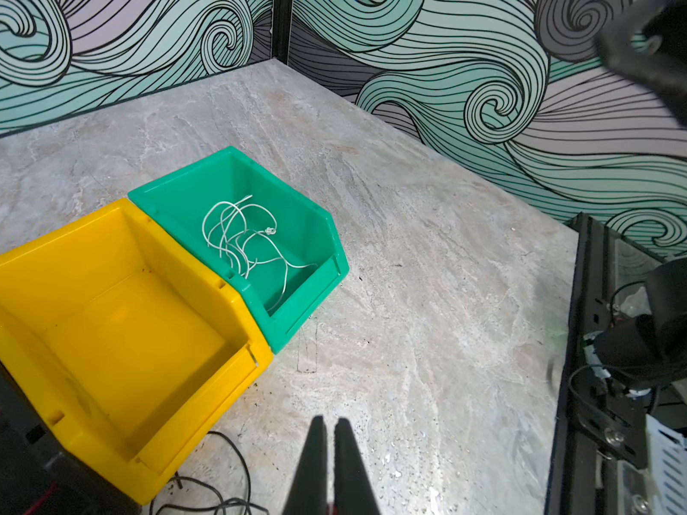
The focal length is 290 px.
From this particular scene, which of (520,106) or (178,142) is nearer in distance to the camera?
(178,142)

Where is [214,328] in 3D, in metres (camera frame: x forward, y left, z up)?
(0.268, 0.124, -0.064)

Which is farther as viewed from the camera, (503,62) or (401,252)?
(503,62)

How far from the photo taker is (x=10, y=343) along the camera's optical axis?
159mm

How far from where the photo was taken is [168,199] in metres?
0.27

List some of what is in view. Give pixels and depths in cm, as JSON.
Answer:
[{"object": "green bin", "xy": [299, 312], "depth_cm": 26.6}]

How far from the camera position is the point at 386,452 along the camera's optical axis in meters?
0.25

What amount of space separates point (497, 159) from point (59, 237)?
0.68 m

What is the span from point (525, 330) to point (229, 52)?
28.64 inches

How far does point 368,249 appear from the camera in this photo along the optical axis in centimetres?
38.6

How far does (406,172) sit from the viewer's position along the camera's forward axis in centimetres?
51.7

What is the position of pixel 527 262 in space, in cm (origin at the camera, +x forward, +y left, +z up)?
(45.1, -27.4, -0.7)

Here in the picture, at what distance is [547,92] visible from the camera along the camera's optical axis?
0.51m

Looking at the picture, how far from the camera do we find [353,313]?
0.32 meters

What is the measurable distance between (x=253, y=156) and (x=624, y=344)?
510 millimetres

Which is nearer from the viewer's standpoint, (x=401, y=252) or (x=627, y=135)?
(x=401, y=252)

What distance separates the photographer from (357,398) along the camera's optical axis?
27.0cm

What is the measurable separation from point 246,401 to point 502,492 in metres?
0.23
